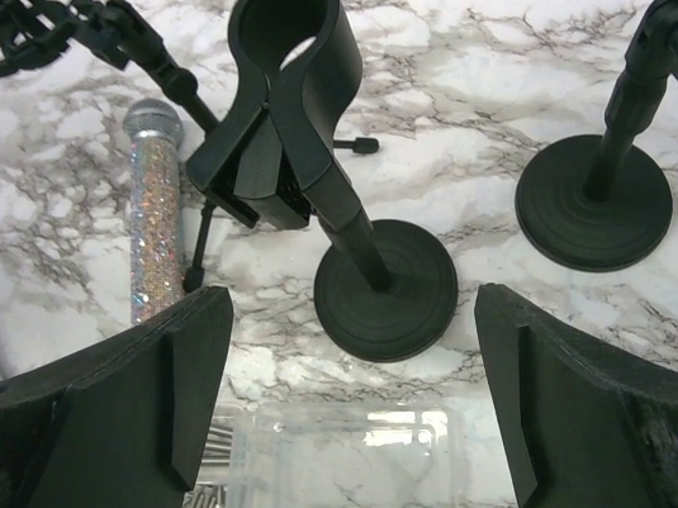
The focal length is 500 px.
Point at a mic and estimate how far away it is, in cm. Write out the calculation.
Pixel: (151, 122)
Edge pixels: (131, 211), (179, 209)
Span in the image = sqrt((179 - 131)^2 + (211 - 209)^2) = 48 px
True span ≈ 3.9 cm
Distance = focal length * true span / span in the image = 500 * 3.9 / 48 = 40.6 cm
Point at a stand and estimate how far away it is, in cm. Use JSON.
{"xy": [593, 196], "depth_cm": 35.7}
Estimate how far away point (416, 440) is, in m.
0.337
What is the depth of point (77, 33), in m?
0.267
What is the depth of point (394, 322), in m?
0.356
